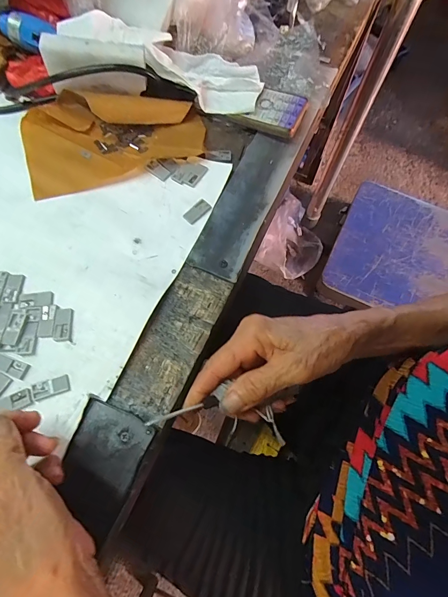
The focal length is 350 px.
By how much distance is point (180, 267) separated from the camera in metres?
0.335

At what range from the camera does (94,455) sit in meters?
0.258

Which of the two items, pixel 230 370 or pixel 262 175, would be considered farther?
pixel 262 175

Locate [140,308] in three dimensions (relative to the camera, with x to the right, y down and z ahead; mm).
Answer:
(-73, 9, 309)

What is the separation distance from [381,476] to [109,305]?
0.253 metres

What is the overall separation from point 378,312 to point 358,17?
51.3 cm

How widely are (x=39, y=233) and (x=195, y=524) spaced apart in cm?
30.7

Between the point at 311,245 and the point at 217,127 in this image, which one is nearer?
the point at 217,127

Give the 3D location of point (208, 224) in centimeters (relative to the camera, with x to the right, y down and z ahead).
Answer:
(-1.6, -7.3, 35.0)

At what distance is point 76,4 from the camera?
0.405m

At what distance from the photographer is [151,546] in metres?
0.298

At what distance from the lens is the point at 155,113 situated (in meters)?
0.407

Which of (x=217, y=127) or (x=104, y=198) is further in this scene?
(x=217, y=127)

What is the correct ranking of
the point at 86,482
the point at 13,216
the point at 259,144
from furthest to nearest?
1. the point at 259,144
2. the point at 13,216
3. the point at 86,482

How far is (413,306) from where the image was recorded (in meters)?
0.292

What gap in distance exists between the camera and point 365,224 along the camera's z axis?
104.4 centimetres

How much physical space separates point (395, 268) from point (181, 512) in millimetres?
887

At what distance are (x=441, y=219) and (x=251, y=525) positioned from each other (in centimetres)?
106.7

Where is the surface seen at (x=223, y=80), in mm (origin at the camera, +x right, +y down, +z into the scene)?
(-1, -255, 414)

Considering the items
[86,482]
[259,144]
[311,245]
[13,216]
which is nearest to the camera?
[86,482]

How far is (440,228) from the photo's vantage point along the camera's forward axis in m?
1.050

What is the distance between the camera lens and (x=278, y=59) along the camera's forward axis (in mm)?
429

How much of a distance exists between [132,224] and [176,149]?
105 millimetres
